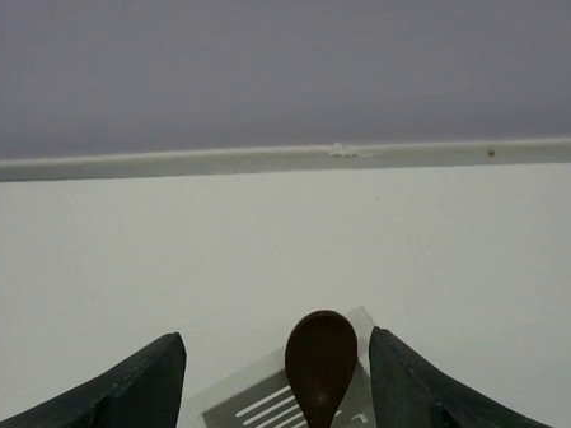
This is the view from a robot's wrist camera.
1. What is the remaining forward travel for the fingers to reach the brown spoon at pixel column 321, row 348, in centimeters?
3.3 centimeters
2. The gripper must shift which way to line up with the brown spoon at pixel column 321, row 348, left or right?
right
